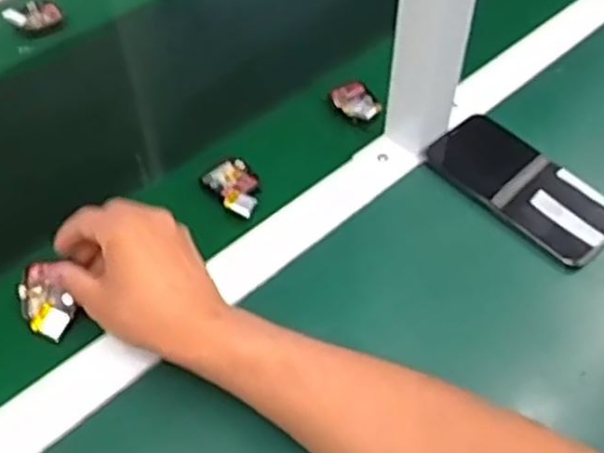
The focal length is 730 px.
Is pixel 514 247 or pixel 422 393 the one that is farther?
pixel 514 247

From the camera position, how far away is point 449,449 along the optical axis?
38.3 cm

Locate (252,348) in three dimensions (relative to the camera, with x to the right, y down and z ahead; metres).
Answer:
(-0.028, 0.070, 0.425)

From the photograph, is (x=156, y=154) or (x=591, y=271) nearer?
(x=591, y=271)

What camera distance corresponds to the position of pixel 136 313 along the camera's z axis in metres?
0.445

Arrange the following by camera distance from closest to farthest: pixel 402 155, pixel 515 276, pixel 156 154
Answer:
1. pixel 515 276
2. pixel 402 155
3. pixel 156 154

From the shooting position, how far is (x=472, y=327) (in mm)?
549

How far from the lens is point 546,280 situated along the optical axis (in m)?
0.535

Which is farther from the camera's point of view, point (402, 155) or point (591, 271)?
point (402, 155)

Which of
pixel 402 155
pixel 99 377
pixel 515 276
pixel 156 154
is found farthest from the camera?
pixel 156 154

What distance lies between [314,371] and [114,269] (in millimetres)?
141

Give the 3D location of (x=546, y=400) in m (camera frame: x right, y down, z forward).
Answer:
(0.178, 0.126, 0.521)

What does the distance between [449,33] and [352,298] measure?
21.3cm

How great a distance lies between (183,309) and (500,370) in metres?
0.247

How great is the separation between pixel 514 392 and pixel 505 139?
0.692ft

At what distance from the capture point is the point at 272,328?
17.40 inches

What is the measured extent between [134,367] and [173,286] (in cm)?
7.2

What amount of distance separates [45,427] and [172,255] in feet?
0.432

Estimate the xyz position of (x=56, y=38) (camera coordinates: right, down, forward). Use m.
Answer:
(-0.267, -0.206, 0.815)

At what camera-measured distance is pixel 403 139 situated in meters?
0.597

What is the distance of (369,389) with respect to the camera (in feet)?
1.335

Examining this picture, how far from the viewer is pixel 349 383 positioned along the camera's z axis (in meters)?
0.409

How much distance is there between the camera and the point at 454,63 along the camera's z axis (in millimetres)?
545
